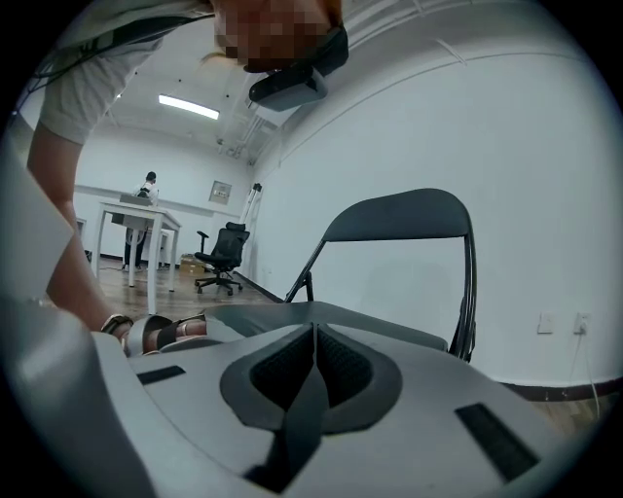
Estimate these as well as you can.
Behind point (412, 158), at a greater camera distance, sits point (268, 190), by 175 cm.
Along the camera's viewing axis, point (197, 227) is 306 cm out.
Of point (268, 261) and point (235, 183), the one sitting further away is point (235, 183).
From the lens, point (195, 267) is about 270 cm away.
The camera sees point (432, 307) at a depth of 59 cm.
